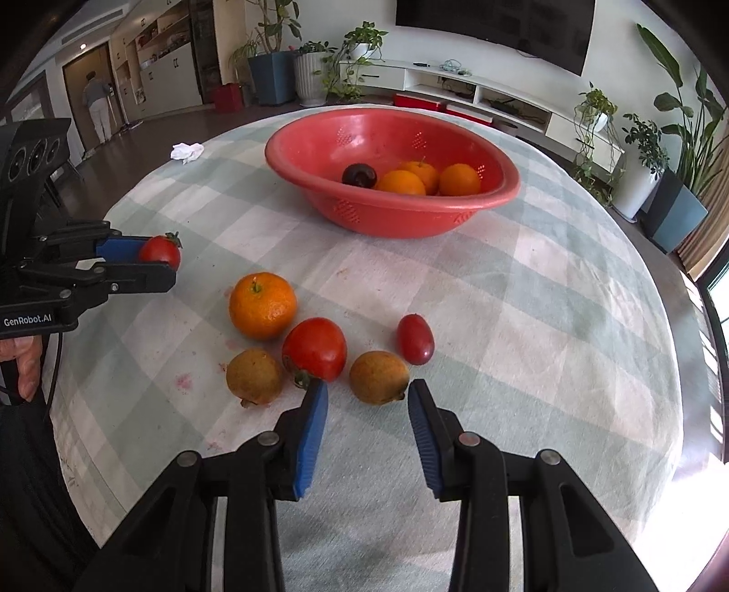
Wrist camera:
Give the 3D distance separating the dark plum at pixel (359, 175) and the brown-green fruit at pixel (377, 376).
Measured in 3D, the distance from the dark plum to the brown-green fruit is 172 mm.
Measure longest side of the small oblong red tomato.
The physical length of the small oblong red tomato comes to roughly 27 mm.
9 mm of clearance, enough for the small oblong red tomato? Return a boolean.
False
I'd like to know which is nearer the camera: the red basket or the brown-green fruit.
Of the red basket and the brown-green fruit, the one in front from the camera's view is the brown-green fruit.
